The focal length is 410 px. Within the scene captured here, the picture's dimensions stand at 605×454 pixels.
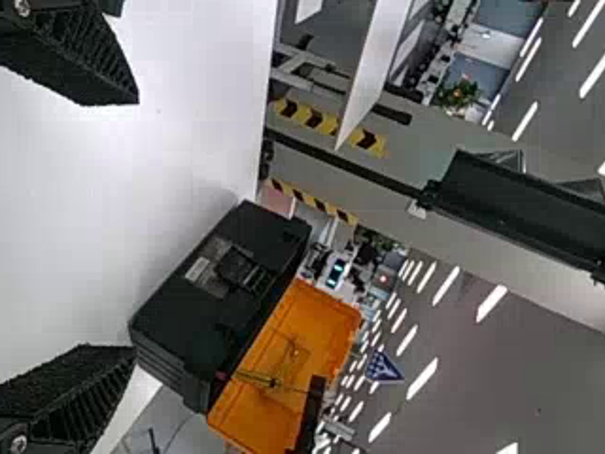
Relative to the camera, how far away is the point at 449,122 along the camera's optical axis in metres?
2.859

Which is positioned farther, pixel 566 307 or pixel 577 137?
pixel 577 137

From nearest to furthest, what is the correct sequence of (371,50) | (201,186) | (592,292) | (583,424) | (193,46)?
(193,46), (201,186), (371,50), (592,292), (583,424)

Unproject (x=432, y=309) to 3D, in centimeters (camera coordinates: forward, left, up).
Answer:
(799.3, -249.6, -159.1)

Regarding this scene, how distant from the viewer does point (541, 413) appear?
3303mm

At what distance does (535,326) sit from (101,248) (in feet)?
14.558

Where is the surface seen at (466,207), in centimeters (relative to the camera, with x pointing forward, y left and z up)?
(183.2, -72.2, 8.8)

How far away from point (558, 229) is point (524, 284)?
1.146 m

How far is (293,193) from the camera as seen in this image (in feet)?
10.381

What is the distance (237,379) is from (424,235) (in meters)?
2.318

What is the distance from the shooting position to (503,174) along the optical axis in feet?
5.793

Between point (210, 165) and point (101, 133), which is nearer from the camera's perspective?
point (101, 133)

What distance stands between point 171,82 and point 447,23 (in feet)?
33.835

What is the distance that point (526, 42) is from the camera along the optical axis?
10643 mm

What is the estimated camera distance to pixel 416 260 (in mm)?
10277

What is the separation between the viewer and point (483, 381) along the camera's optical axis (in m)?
4.600

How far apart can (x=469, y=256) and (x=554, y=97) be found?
5394 millimetres

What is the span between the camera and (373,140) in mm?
2654

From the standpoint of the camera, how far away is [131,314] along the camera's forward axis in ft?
1.965

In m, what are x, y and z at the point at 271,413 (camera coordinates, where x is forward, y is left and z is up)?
(0.740, 0.057, -0.338)

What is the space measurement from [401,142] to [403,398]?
571.1 centimetres

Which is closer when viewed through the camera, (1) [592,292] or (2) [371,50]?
(2) [371,50]

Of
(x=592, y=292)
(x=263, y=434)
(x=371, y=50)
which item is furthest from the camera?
(x=592, y=292)
